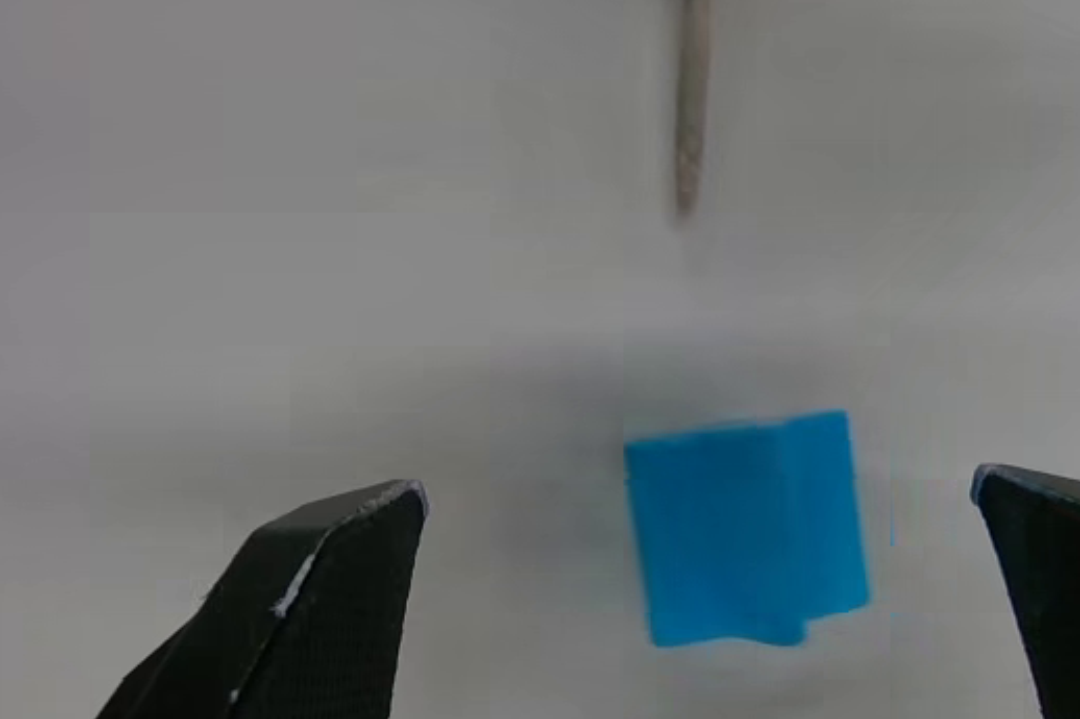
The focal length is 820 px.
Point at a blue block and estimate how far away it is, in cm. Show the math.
Location: (745, 509)
Endpoints: (638, 550), (860, 522)
Size in pixels = √((860 − 638)² + (550 − 522)²) = 224 px
Actual size ≈ 3.2 cm
Depth = focal length × actual size / size in pixels = 820 × 3.2 / 224 = 11.7 cm
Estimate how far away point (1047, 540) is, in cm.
8.5
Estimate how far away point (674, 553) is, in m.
0.113
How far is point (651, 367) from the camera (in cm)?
13.1
